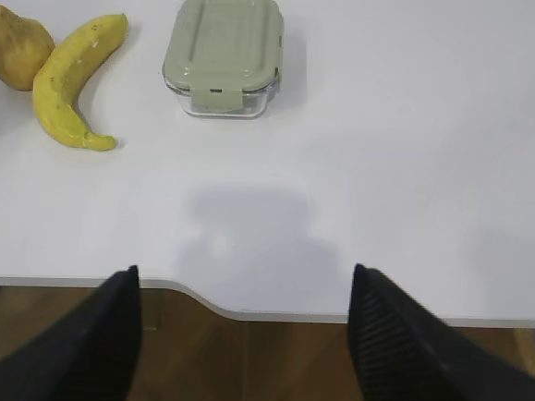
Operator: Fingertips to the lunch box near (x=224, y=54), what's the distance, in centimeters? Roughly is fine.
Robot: 33
